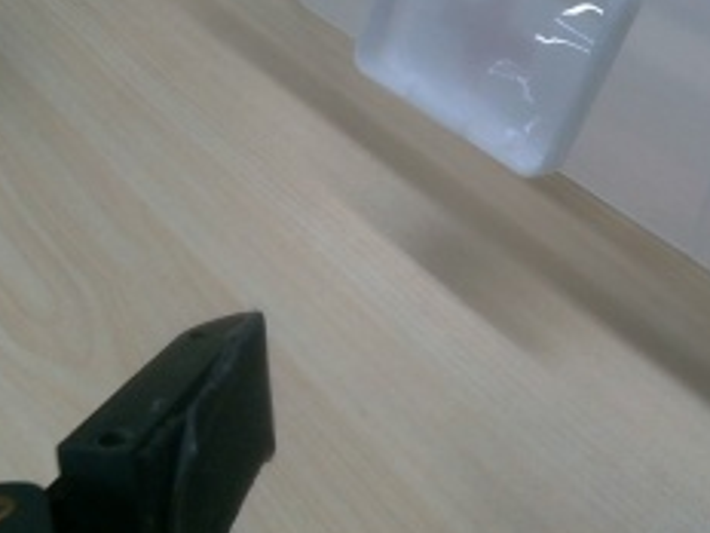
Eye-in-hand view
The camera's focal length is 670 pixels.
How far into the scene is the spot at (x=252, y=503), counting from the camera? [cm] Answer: 18.6
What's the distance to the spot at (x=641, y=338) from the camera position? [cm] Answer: 18.2
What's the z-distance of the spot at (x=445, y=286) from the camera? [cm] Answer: 20.6
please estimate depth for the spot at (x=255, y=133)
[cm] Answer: 25.9
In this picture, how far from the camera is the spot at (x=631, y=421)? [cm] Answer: 17.1
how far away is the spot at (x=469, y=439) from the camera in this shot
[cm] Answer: 18.0
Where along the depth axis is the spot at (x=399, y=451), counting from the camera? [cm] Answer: 18.3
